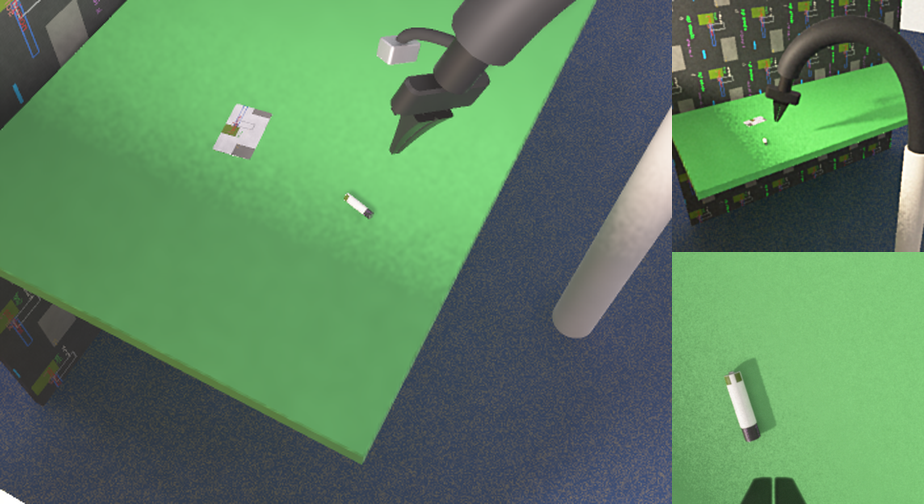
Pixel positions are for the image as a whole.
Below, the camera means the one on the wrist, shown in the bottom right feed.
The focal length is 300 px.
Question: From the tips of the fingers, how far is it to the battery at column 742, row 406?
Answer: approximately 9 cm

